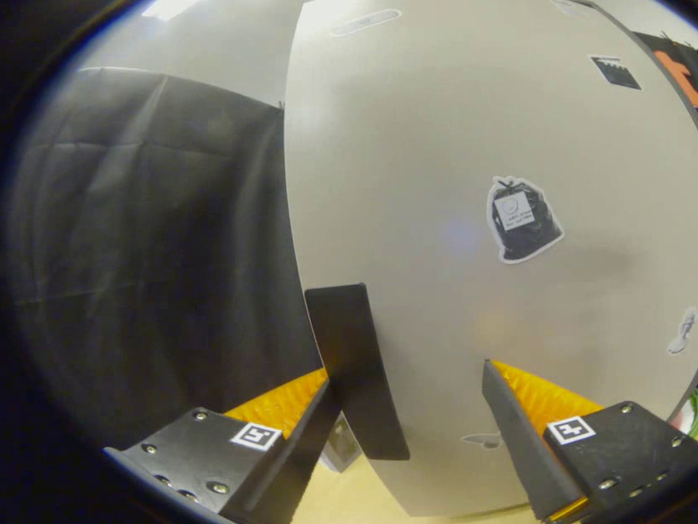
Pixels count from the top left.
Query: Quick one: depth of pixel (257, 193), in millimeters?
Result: 821mm
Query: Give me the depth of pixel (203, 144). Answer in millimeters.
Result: 645mm
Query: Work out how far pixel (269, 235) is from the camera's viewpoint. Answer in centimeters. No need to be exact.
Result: 86cm
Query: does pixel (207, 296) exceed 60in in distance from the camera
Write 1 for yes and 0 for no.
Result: 0
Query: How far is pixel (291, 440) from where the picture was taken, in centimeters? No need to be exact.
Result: 8cm
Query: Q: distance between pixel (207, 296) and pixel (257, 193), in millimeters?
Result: 389mm
